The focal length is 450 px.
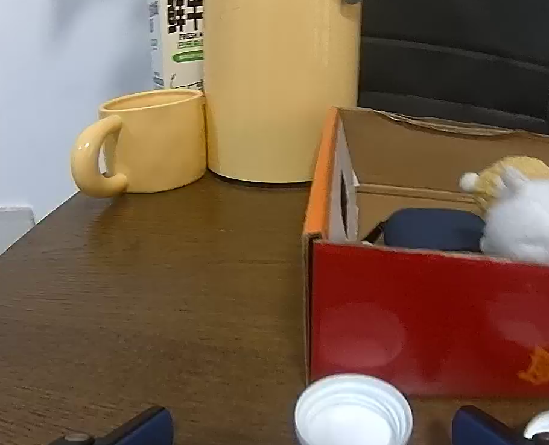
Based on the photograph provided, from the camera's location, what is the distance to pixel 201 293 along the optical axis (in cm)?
24.7

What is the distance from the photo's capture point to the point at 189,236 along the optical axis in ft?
1.013

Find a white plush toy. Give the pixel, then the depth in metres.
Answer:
(546, 222), 0.173 metres

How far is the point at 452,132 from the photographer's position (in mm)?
335

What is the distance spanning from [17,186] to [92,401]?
750mm

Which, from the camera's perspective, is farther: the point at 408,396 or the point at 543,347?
the point at 408,396

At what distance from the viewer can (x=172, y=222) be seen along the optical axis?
0.330m

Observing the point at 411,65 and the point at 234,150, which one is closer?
the point at 234,150

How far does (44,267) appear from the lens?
0.281 m

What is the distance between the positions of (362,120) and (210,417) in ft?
0.835

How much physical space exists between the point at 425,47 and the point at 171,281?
1.222 ft

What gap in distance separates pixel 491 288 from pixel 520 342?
0.100 ft

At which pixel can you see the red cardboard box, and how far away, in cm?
(497, 331), 14.5 cm

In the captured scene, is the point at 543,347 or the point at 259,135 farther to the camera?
the point at 259,135

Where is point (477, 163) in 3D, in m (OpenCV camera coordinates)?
(0.164, -0.053, 0.342)

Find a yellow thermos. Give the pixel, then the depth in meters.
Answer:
(280, 47), 0.341 meters

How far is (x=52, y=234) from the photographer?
325 mm

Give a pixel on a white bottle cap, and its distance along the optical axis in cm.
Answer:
(352, 427), 14.0 cm

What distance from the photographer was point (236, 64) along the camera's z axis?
356mm

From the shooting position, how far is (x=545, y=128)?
0.444 meters

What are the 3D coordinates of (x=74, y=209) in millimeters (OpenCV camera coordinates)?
(-175, -17, 369)
